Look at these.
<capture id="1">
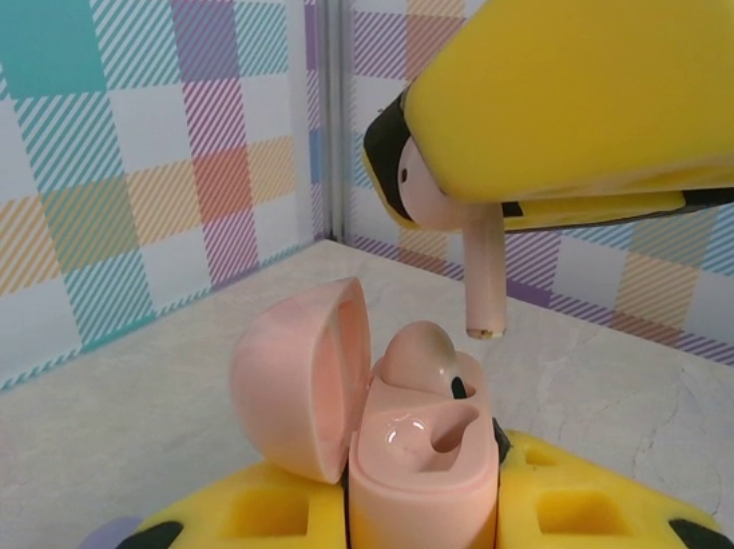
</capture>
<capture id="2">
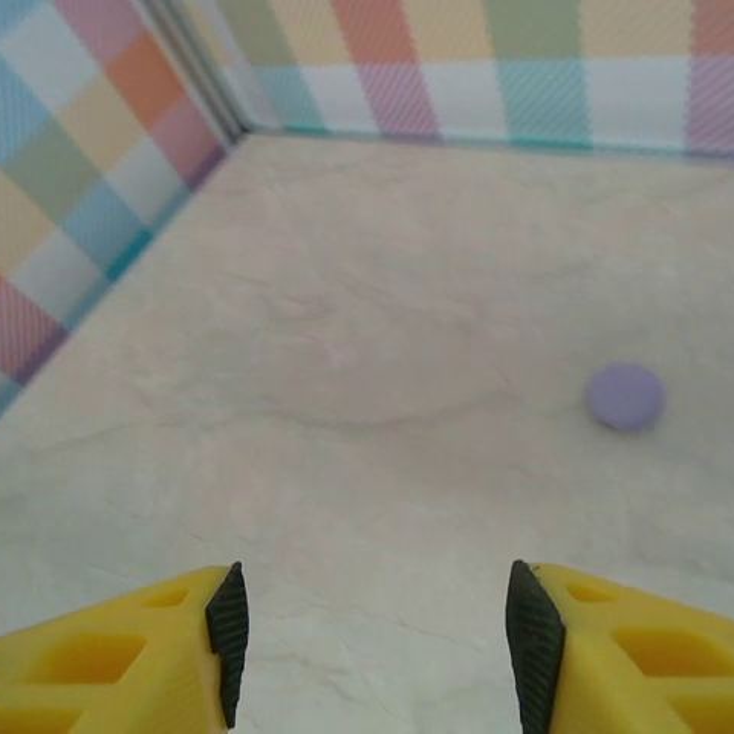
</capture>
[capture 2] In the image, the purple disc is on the right.
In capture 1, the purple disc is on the left.
